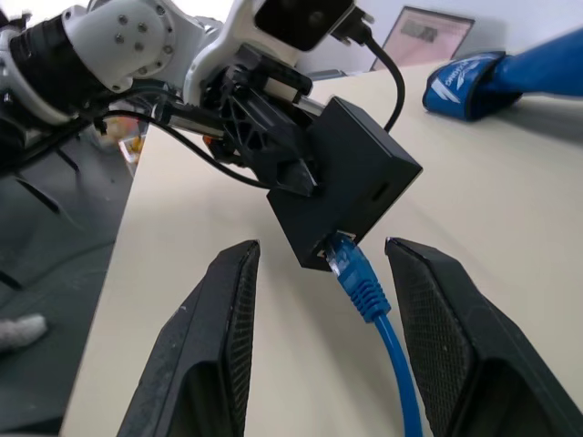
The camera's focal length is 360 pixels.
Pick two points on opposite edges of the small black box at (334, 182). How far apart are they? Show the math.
Physical size: about 5.5 cm
Edge pixels: (287, 236), (382, 129)
Apparent size = sqrt((382 - 287)^2 + (236 - 129)^2) = 143 px
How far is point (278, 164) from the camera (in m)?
0.143
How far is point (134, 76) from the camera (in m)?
0.235
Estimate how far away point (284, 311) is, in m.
0.245
